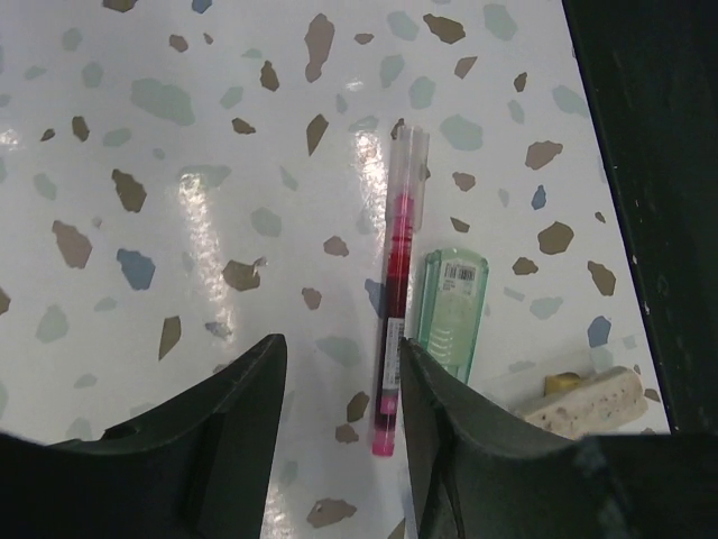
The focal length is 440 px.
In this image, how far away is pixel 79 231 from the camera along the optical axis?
175 millimetres

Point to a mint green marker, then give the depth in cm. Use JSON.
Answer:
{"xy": [451, 308], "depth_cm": 18.4}

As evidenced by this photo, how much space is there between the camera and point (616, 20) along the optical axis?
214 millimetres

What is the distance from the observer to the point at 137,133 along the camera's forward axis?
180 mm

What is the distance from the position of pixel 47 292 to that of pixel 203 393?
12.4 cm

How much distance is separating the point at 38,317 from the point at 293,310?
100 millimetres

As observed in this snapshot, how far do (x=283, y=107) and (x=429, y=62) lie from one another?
2.78 inches

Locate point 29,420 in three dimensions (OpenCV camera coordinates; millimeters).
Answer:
(-132, 58, 170)

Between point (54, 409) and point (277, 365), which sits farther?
point (54, 409)

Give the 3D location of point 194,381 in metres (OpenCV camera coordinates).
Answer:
(-0.071, 0.045, 0.180)

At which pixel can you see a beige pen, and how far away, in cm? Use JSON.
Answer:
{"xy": [590, 400], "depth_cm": 18.0}

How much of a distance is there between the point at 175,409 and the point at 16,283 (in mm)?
135

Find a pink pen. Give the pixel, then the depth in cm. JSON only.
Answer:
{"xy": [397, 292], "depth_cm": 18.7}

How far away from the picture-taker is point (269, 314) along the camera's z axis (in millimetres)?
186

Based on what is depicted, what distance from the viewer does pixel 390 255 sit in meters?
0.189

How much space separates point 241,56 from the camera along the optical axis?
188 mm

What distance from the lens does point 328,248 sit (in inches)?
7.51

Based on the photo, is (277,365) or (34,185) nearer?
(277,365)

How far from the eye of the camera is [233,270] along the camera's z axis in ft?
0.604

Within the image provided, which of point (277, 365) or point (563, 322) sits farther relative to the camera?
point (563, 322)
